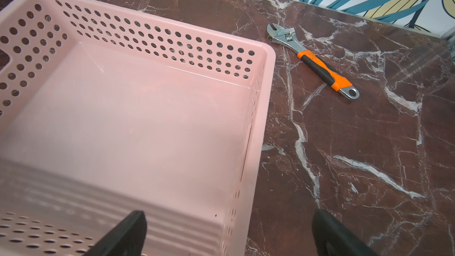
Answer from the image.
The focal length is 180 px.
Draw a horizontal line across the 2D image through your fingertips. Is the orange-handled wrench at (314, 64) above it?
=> Yes.
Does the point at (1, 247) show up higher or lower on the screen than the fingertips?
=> In the photo, the point at (1, 247) appears lower than the fingertips.
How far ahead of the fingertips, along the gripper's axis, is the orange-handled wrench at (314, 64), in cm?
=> It's 26.3 cm.
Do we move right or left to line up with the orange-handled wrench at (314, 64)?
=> Should be right.
